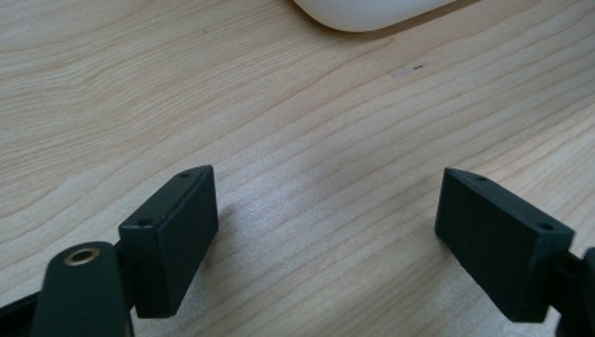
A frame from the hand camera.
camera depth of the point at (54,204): 109 mm
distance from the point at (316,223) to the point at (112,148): 85 mm
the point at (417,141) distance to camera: 123 mm
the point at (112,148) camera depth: 120 mm
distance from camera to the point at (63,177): 114 mm
